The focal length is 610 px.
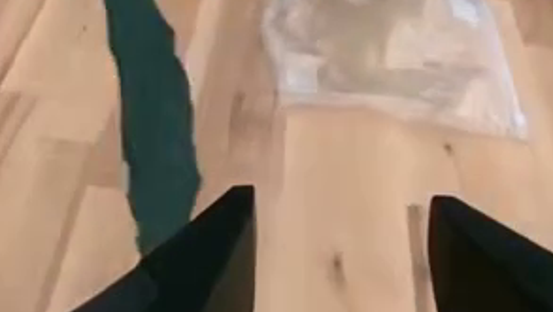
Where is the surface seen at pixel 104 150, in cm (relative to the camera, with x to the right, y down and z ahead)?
(-12.0, -0.5, 43.1)

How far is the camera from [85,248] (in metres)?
0.384

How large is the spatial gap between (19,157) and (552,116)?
41.7 cm

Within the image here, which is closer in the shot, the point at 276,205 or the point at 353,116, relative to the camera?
the point at 276,205

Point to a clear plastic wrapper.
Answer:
(395,42)

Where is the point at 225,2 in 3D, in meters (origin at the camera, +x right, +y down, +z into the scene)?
(-0.046, -0.139, 0.544)

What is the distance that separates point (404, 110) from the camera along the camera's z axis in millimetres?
489

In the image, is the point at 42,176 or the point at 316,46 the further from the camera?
the point at 316,46

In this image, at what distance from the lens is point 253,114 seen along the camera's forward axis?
46.8 cm

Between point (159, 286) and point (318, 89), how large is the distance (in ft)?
1.408

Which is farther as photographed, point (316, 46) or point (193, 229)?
point (316, 46)

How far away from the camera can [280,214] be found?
41.6 centimetres

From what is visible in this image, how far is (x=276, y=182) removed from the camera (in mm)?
432

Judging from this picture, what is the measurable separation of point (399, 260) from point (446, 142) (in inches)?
4.57

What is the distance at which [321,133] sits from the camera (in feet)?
1.521

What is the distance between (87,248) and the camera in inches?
15.13

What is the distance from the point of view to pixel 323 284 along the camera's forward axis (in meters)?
0.389

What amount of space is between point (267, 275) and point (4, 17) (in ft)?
1.013
